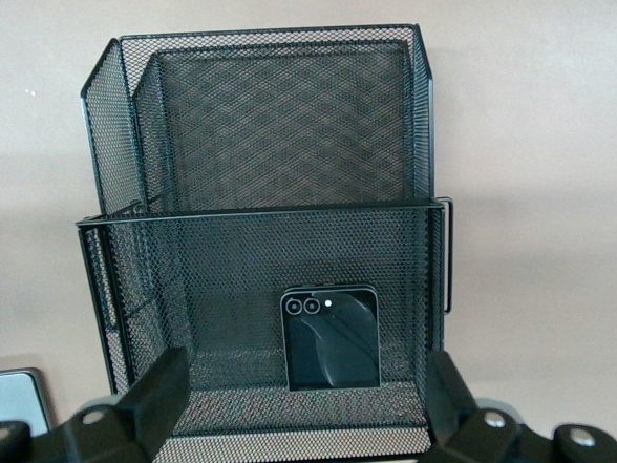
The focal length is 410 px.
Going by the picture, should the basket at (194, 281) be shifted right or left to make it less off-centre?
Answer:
Right.
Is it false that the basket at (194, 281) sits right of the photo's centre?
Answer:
Yes.
